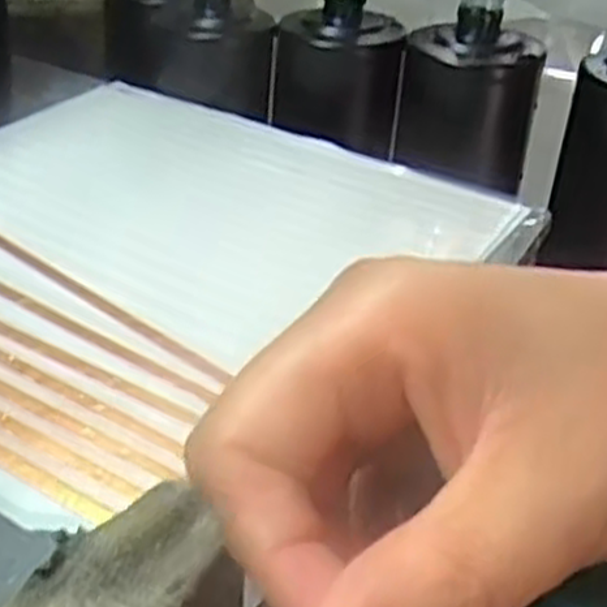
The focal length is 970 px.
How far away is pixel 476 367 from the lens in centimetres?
17.6

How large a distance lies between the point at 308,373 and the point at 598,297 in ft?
0.185

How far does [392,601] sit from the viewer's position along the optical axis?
155 mm

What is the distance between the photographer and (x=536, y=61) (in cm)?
56.6

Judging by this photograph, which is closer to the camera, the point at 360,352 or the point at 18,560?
the point at 360,352

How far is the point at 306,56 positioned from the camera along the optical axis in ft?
1.929

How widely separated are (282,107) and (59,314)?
26.7 centimetres

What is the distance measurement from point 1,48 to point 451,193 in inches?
11.92

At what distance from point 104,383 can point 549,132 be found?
1.313 ft

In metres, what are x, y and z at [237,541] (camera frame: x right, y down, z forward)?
(-0.012, 0.040, 0.171)

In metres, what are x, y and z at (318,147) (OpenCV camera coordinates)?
(0.009, -0.089, 0.554)

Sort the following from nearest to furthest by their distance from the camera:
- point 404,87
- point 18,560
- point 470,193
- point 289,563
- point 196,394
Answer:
point 289,563, point 18,560, point 196,394, point 470,193, point 404,87

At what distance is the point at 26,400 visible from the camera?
13.60 inches

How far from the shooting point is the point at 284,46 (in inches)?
23.03

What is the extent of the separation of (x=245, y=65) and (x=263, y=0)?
0.548ft

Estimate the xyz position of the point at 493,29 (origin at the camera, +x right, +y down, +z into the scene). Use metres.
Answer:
(0.110, -0.159, 0.568)

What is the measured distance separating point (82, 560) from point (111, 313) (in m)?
0.216

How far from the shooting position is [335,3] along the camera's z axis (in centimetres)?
59.7

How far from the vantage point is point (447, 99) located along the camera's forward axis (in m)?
0.585

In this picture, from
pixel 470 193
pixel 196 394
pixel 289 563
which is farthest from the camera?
pixel 470 193

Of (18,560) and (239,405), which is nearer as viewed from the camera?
(239,405)

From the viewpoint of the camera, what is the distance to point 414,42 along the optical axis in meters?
0.584

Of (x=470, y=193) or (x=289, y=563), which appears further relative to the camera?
(x=470, y=193)
